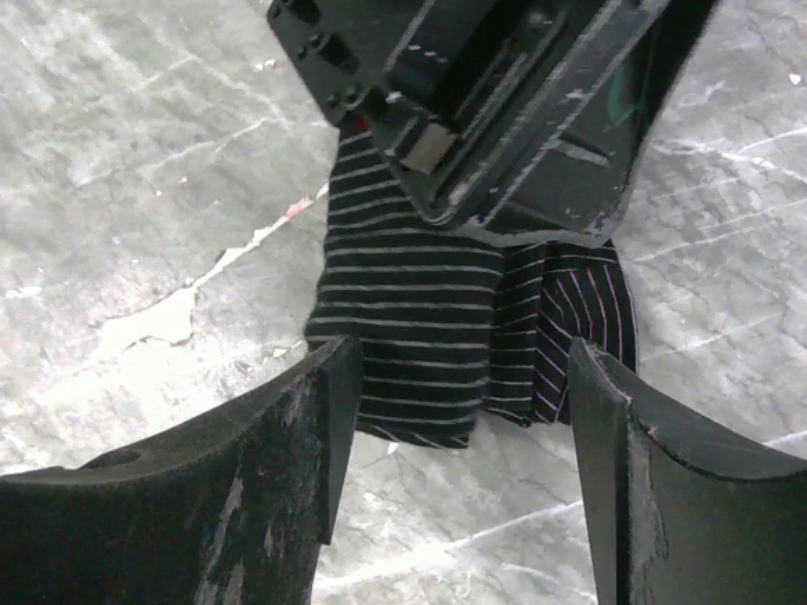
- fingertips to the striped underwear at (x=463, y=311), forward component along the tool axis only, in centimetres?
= 2.1
